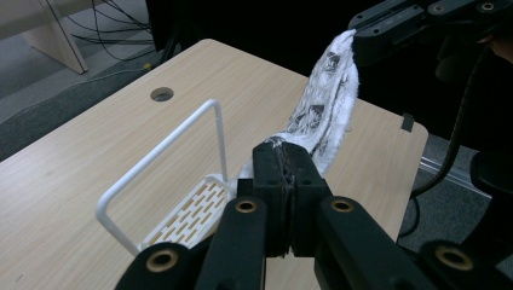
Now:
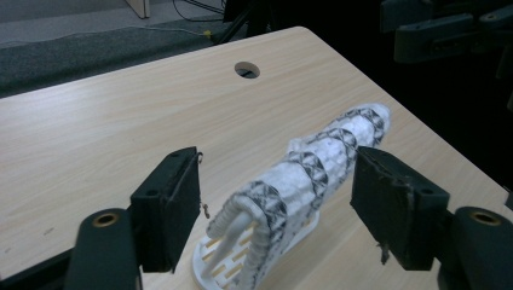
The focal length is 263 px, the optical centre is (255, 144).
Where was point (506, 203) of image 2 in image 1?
[402, 126]
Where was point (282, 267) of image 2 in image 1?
hidden
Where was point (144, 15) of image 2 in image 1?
[82, 70]
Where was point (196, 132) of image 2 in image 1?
[126, 161]
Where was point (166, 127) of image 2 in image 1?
[100, 166]
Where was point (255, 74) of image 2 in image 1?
[170, 95]
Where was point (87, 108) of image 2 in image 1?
[29, 173]
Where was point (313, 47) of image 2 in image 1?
[218, 54]
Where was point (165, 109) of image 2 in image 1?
[96, 152]
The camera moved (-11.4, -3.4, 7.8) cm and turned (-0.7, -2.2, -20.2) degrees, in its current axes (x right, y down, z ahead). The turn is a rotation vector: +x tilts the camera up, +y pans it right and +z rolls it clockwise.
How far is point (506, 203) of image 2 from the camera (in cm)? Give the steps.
In image 1: (402, 126)
Lens distortion: small
With the camera's turn undone = (402, 126) rotated by (0.7, 2.2, 20.2) degrees = (413, 177)
Shift in x = 413 − 506 = -93 px
Pixels from centre = 413 − 255 = 158 px
Depth = (focal length × move right − pixels from centre × move ahead) ÷ shift = (263 × (-11.4) − 158 × 7.8) ÷ (-93) = (-2998.2 − 1232.4) ÷ (-93) = -4230.6 ÷ (-93) = 45.5 cm
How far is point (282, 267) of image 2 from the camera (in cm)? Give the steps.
In image 1: hidden, so can't triangulate
Estimated depth ≈ 29.6 cm
